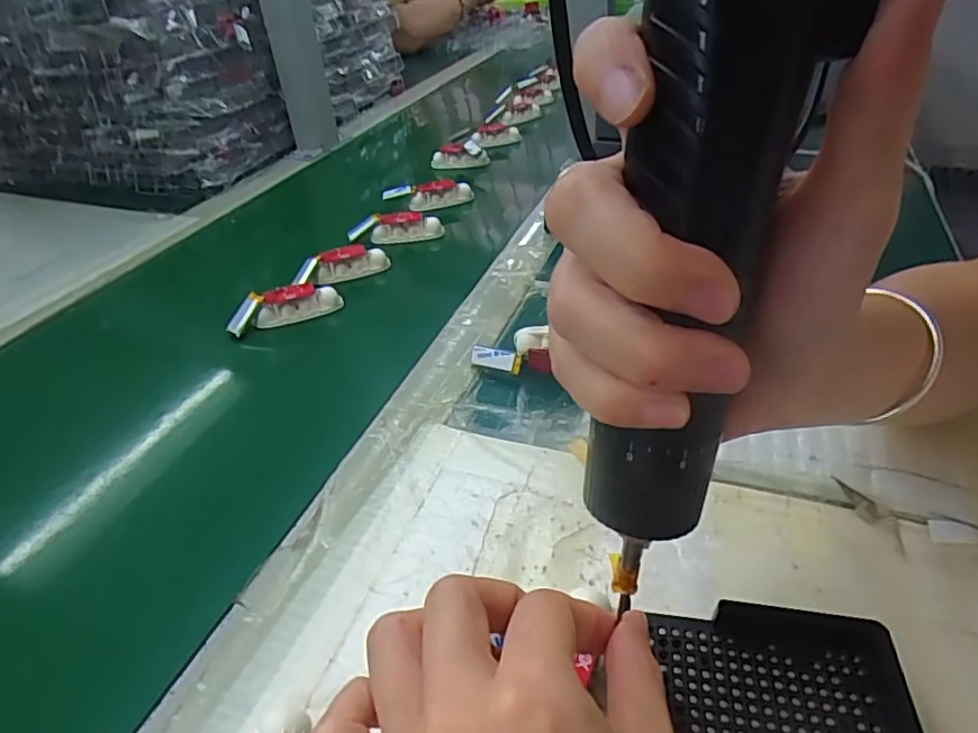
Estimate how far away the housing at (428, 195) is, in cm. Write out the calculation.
Opposite edges: (383, 200), (470, 186)
Physical size: about 8.9 cm
Apparent size = sqrt((470 - 383)^2 + (200 - 186)^2) = 88 px
Focal length: about 630 px
Depth = focal length * physical size / apparent size = 630 * 8.9 / 88 = 63.7 cm
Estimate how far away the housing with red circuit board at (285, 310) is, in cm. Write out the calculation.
Opposite edges: (226, 325), (342, 296)
Physical size: about 8.8 cm
Apparent size = sqrt((342 - 226)^2 + (325 - 296)^2) = 120 px
Depth = focal length * physical size / apparent size = 630 * 8.8 / 120 = 46.2 cm
